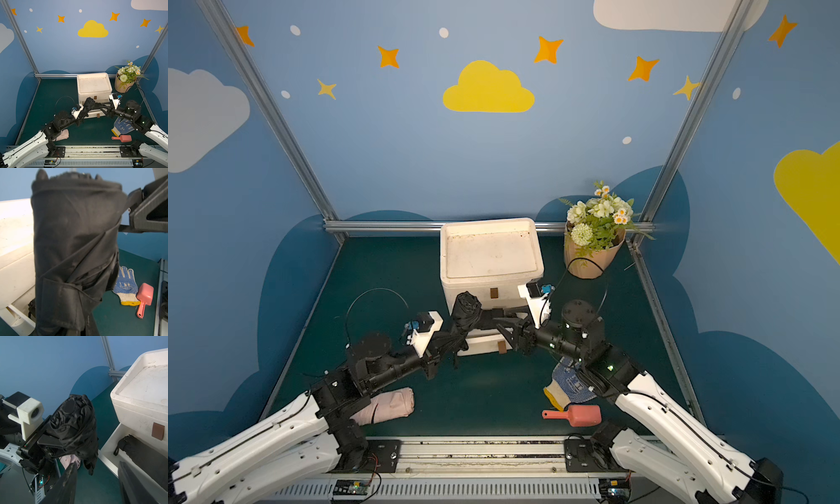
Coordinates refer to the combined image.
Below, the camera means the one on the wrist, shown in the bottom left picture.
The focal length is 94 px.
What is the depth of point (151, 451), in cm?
24.6
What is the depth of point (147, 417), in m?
0.202
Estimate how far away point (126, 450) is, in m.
0.284
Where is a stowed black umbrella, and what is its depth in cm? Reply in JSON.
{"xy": [150, 459], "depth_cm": 23.7}
